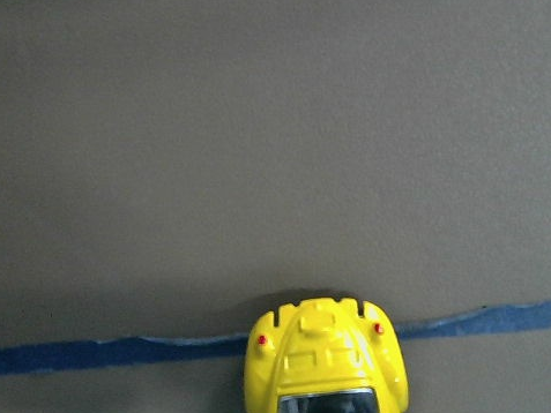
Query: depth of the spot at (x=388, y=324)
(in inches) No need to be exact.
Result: Approx. 6 inches.
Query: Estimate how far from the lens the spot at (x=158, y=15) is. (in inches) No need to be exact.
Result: Approx. 6 inches.
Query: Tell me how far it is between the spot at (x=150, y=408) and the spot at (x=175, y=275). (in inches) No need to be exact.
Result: Approx. 2 inches.
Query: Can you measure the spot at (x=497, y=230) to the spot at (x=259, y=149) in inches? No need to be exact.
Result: Approx. 3 inches.
